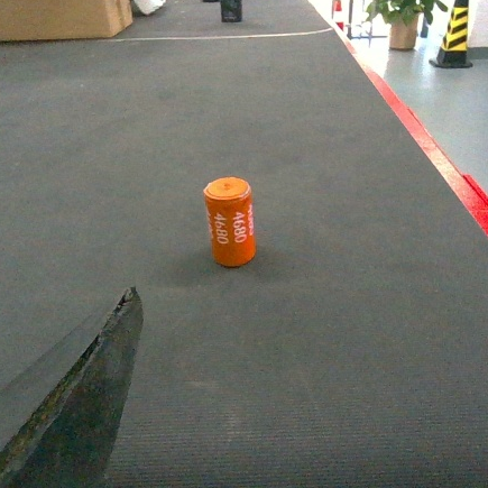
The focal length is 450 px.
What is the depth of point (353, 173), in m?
0.613
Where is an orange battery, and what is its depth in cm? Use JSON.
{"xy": [228, 195], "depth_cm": 40.4}
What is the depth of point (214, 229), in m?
0.422
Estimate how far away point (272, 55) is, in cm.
118.1
